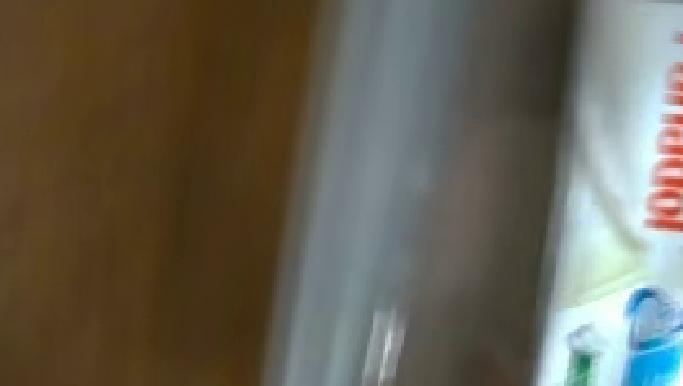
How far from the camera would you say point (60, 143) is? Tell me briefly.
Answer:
About 0.266m from the camera.
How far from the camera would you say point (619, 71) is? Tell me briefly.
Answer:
About 0.186m from the camera.
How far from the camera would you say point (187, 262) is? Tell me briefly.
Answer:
About 0.268m from the camera.
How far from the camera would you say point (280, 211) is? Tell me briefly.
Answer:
About 0.254m from the camera.
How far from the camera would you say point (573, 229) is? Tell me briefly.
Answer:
About 0.201m from the camera.
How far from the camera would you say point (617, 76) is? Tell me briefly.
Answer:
About 0.187m from the camera.
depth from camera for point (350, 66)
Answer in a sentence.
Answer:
The camera is 0.235m from point (350, 66).
